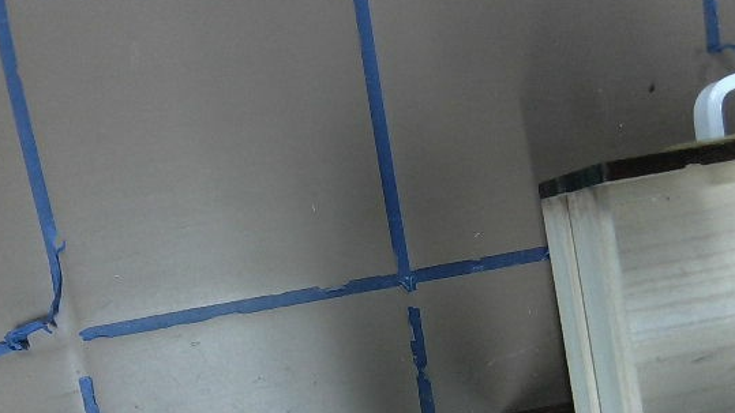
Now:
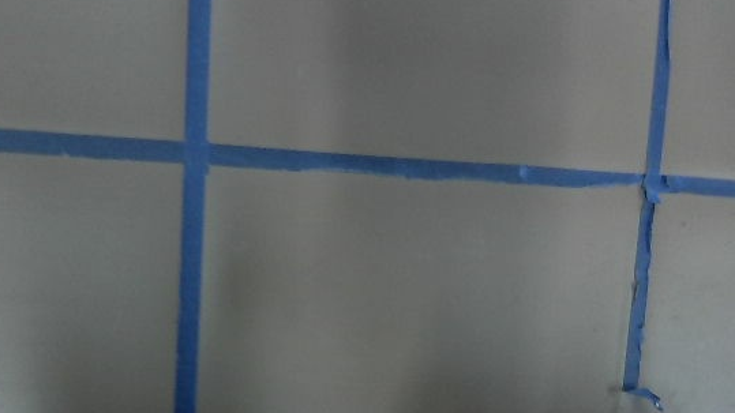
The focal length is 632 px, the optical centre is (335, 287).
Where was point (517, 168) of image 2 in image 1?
out of view
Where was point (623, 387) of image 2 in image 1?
[708, 48]
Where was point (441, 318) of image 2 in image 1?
[546, 19]
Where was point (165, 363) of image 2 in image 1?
[359, 85]
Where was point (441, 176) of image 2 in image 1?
out of view
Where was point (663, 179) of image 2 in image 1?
out of view
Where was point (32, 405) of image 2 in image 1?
[282, 127]
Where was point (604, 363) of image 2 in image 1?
[687, 30]
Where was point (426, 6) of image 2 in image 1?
out of view
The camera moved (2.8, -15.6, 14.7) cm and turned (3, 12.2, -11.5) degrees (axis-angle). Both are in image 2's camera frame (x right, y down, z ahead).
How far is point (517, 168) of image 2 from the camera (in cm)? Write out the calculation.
In image 1: out of view, so can't triangulate
Estimated depth ≈ 32.8 cm
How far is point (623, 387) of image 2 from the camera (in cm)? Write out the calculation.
In image 1: (708, 48)
Lens distortion: small
With the camera's turn undone = (708, 48) rotated by (-3, -12.2, 11.5) degrees = (573, 164)
Disparity in y = 164 - 387 = -223 px
Pixels from centre = 164 - 287 = -123 px
Depth = (focal length × move down - pixels from centre × move ahead) / disparity = (632 × (-15.6) - (-123) × 14.7) / (-223) = (-9859.2 - (-1808.1)) / (-223) = -8051.1 / (-223) = 36.1 cm
